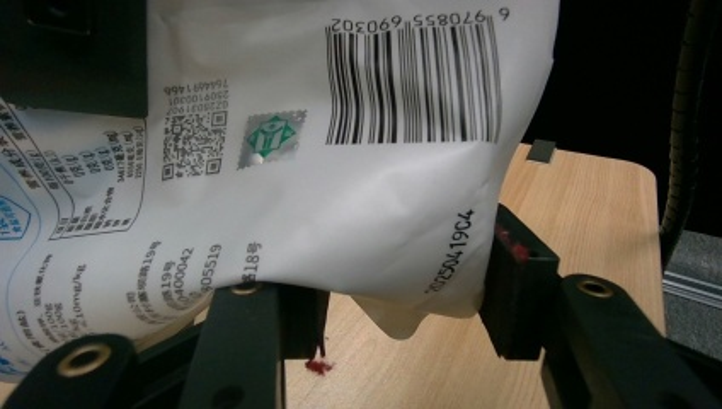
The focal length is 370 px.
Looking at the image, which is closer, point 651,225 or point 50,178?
point 50,178

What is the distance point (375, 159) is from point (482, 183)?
2.0 centimetres

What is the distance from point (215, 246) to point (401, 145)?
0.04 meters

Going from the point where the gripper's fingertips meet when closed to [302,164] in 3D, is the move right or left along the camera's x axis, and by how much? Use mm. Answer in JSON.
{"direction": "left", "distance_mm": 22}

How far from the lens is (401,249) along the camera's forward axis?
67mm

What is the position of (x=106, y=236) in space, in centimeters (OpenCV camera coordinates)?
(-5.4, 0.7, 7.8)

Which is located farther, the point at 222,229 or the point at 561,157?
the point at 561,157

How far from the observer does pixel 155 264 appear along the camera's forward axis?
7.3cm

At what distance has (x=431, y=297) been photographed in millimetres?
74

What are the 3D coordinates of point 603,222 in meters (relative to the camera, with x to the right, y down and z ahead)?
(0.185, 0.014, 0.278)

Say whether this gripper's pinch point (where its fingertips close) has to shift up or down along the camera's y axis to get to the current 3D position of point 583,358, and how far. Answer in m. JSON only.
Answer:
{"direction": "down", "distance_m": 0.018}

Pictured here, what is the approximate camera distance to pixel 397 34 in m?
0.07

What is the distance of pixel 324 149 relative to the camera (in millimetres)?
73

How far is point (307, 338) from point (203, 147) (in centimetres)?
4.6

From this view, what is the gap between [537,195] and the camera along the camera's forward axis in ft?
1.02

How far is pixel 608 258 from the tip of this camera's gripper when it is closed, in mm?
209

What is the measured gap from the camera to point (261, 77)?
7.5 cm

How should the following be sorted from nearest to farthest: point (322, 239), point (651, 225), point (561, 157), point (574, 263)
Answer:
point (322, 239), point (574, 263), point (651, 225), point (561, 157)

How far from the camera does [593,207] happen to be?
294 millimetres

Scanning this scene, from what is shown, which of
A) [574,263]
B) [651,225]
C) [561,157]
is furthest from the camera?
[561,157]

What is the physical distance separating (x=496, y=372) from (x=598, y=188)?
8.48 inches

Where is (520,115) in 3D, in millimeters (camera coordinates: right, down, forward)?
(29, -16, 67)

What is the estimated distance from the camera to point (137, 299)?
7.3 centimetres

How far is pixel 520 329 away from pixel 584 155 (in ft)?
1.19

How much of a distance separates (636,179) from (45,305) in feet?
1.31

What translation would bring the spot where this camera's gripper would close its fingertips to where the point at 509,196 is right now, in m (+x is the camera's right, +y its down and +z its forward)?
(0.117, -0.013, 0.199)
